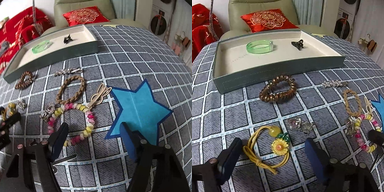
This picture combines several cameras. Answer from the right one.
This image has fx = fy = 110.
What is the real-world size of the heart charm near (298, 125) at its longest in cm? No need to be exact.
3 cm.
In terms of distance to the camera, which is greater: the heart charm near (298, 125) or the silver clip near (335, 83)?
The silver clip.
